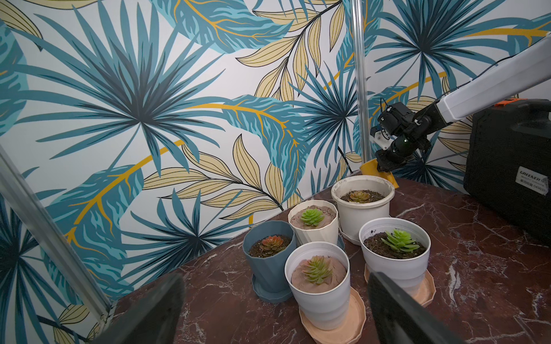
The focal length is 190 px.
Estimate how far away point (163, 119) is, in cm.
59.5
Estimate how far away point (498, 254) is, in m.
0.45
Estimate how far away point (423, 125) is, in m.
0.46
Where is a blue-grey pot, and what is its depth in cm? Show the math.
Position in the image: (268, 268)
Endpoints: (250, 266), (296, 246)
Span in pixels = √((296 - 250)² + (266 - 246)²) = 50 px
Real span ≈ 11.6 cm
Depth = focal length · real span / span in pixels = 190 · 11.6 / 50 = 44.1 cm
